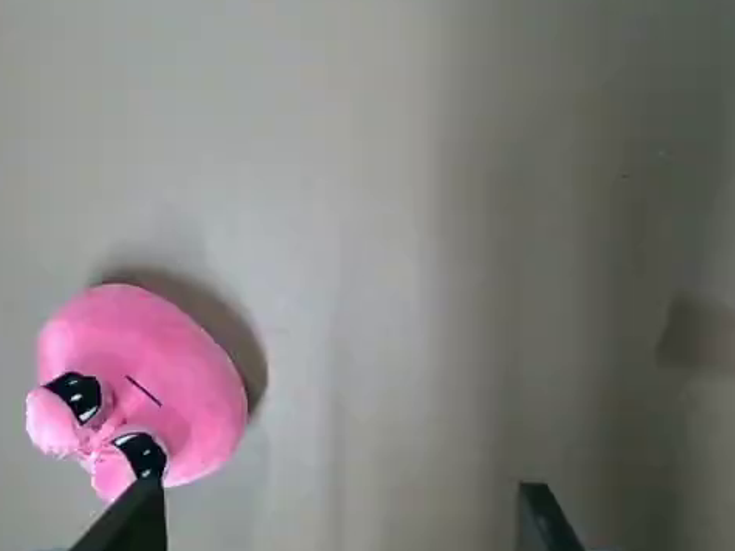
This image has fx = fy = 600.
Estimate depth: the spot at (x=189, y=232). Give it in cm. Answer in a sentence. The spot at (x=189, y=232) sits about 58.3 cm away.
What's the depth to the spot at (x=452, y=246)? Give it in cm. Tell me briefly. 58.4 cm or so.
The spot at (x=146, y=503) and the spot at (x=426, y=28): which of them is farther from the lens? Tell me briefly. the spot at (x=426, y=28)
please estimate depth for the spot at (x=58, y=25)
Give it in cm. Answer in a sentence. The depth is 55.3 cm.
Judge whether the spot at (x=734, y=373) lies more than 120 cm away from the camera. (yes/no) no
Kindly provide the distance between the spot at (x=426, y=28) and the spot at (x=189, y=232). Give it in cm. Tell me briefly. Around 29.2 cm, point to point.
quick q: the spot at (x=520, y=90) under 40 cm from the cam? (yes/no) no
